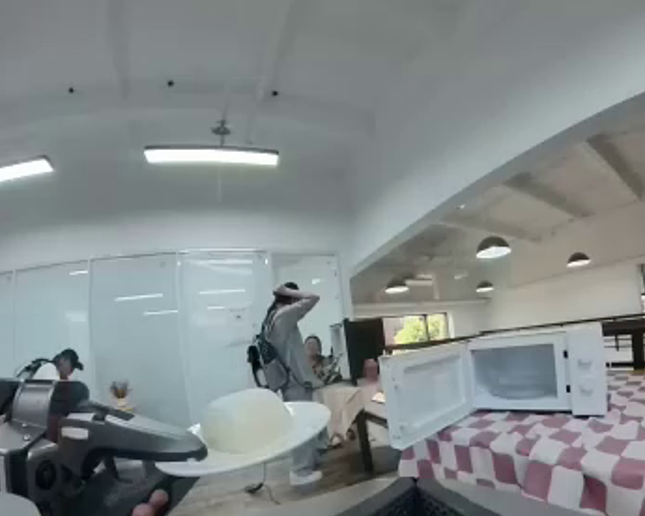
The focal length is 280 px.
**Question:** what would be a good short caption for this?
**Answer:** a gripper at work beside an open microwave in a bright room.

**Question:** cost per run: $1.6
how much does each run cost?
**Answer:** $1.6 per run

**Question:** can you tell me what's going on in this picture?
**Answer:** a gripper is holding a white, round, wide-rimmed object near an open white microwave on a checkered tablecloth, with a few people in the room behind.

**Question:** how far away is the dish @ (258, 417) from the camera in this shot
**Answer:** 0.22m

